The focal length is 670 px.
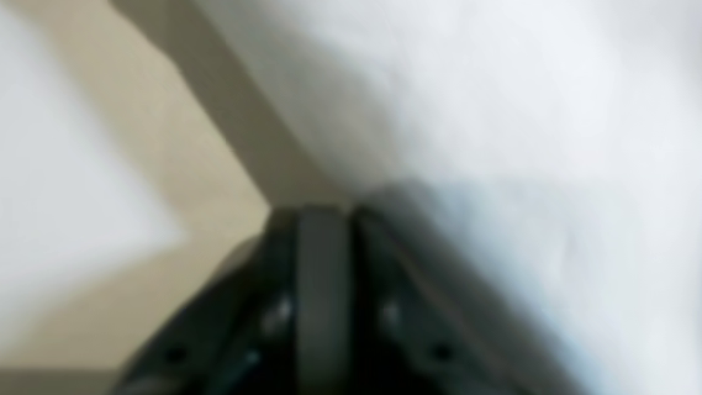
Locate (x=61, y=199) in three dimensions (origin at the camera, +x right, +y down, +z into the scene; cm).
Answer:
(-5.8, 0.0, 13.3)

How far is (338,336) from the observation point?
0.323ft

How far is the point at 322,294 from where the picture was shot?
0.331ft

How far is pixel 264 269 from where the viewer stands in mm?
103

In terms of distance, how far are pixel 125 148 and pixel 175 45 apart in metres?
0.023

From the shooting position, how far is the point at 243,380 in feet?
0.284

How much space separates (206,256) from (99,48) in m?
0.045

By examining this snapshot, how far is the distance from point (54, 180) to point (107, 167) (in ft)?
0.036

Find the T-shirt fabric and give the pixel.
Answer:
[501,20]

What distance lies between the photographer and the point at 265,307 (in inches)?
3.79

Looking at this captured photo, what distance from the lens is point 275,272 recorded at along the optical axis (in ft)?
0.335

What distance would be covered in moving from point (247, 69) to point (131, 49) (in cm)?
2.6

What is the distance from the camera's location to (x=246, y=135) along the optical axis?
0.450 ft

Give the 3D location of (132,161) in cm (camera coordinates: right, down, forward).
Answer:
(-4.4, -0.7, 13.5)

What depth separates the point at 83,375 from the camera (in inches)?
5.26
